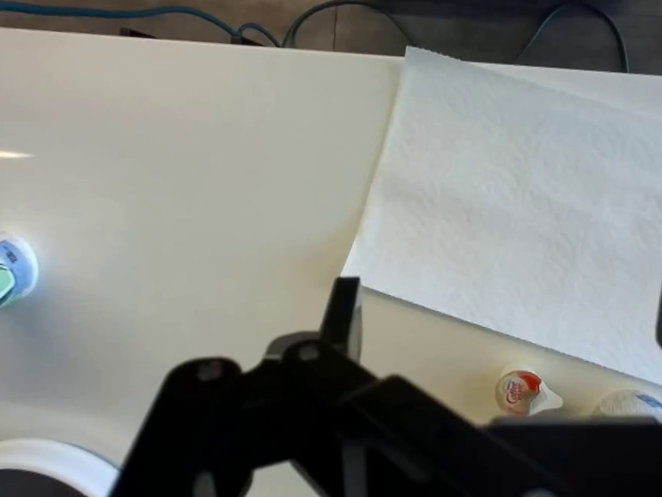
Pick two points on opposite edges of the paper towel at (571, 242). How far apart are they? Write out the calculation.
Physical size ≈ 17.5 cm
Edges: (539, 344), (615, 107)
Size in the image = √((615 - 539)² + (344 - 107)²) = 249 px
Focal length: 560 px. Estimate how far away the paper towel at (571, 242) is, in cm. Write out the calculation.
Depth = focal length · physical size / size in the image = 560 · 17.5 / 249 = 39.4 cm
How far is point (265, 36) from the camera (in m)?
1.222
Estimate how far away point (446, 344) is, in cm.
42.4
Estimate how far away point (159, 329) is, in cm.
45.5
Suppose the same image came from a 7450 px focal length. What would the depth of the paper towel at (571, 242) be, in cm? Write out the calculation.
Depth = focal length · physical size / size in the image = 7450 · 17.5 / 249 = 523.6 cm
